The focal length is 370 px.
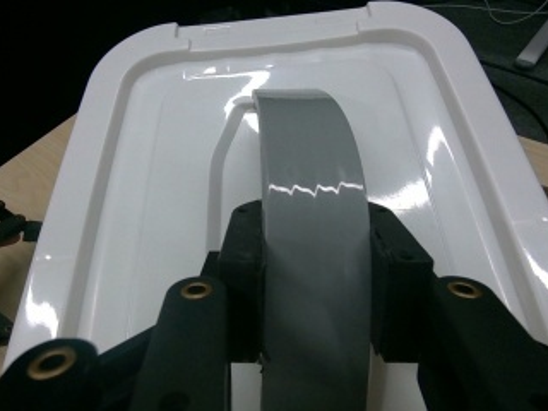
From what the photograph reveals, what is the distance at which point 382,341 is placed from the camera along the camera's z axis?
75 mm

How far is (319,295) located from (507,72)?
1707 mm

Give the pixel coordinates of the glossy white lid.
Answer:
[129, 197]

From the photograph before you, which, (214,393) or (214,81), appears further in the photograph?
(214,81)

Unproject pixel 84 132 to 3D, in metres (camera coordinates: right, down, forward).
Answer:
(-0.080, -0.031, 0.157)

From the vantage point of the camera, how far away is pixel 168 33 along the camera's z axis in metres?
0.18

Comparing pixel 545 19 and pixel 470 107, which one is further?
pixel 545 19

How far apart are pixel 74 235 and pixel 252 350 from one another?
0.278ft

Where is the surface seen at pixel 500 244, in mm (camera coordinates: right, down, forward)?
(63, 11, 102)

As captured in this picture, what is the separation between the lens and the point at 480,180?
0.387 feet

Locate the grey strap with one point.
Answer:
[312, 223]

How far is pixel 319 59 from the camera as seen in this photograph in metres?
0.17

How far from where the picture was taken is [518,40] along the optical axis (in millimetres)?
1539

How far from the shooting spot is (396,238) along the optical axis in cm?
7.9

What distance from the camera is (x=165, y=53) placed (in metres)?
0.18

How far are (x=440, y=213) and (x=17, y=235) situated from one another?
37.1 cm

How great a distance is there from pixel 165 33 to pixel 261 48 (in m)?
0.05

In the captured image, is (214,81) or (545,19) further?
(545,19)

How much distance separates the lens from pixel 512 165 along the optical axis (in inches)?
4.54
